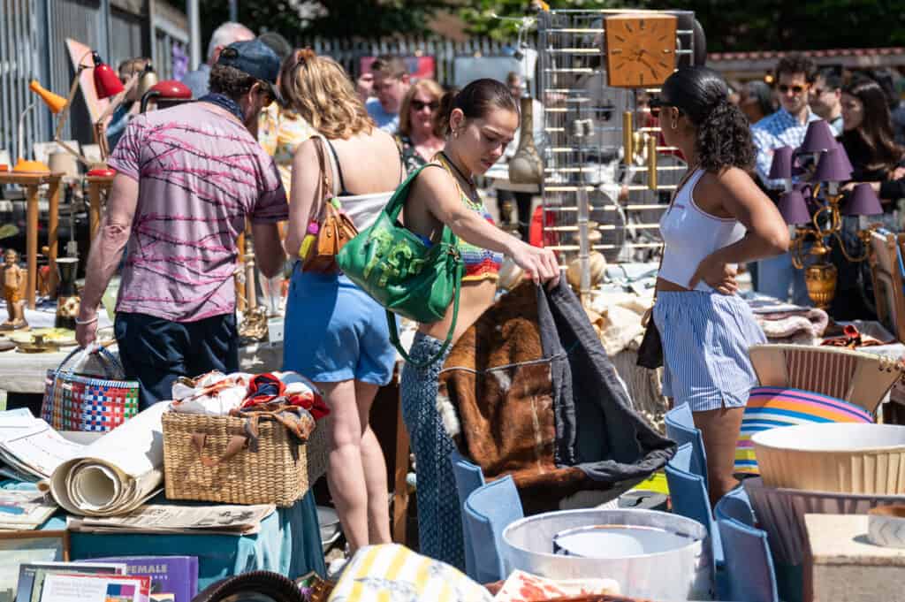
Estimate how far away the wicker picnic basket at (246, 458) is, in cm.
540.2
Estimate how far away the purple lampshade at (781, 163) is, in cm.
1101.6
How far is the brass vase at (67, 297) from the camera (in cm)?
934.4
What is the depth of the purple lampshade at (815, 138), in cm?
1049.2
